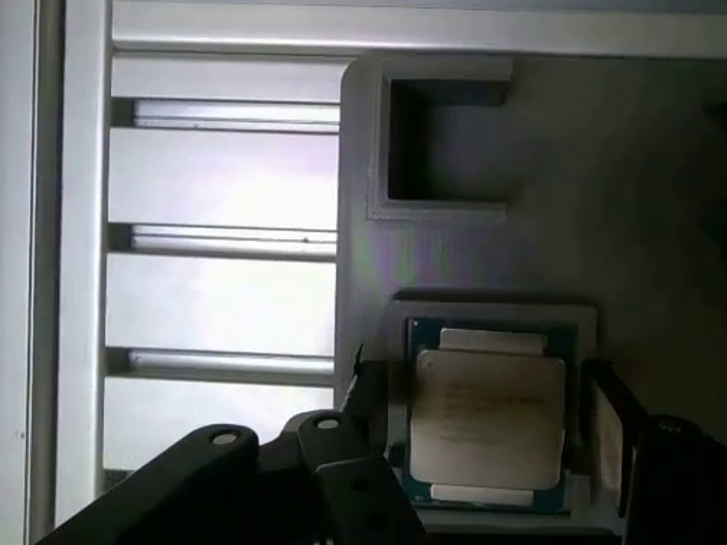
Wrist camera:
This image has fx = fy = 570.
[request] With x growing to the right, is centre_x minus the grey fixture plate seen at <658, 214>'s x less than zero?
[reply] Yes
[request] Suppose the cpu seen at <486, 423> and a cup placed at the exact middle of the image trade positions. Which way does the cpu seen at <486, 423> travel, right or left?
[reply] Left
